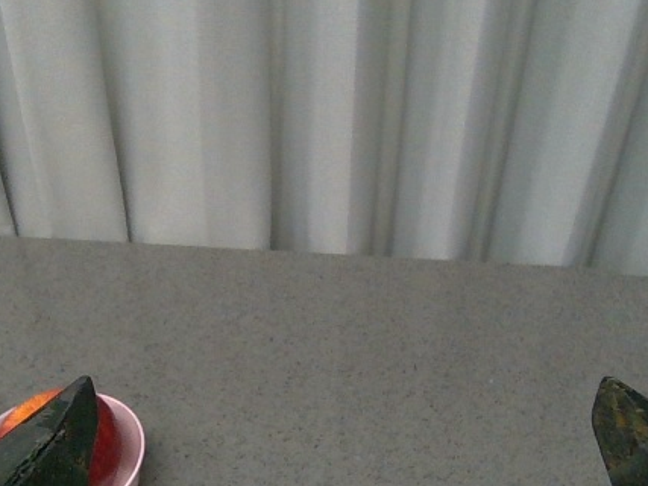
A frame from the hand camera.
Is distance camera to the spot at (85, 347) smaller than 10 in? No.
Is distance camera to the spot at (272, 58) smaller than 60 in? Yes.
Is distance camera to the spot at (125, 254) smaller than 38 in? Yes.
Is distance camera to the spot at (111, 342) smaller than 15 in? No.
